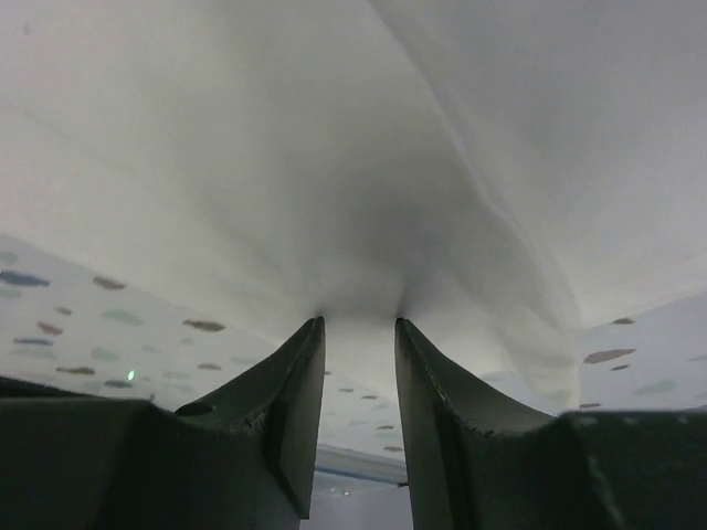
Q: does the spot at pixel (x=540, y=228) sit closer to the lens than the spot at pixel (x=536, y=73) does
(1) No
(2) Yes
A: 1
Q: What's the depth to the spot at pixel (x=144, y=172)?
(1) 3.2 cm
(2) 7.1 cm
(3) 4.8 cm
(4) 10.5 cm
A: 4
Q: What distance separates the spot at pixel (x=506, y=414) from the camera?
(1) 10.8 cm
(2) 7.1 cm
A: 2
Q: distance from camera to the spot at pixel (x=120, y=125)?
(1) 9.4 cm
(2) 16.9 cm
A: 1
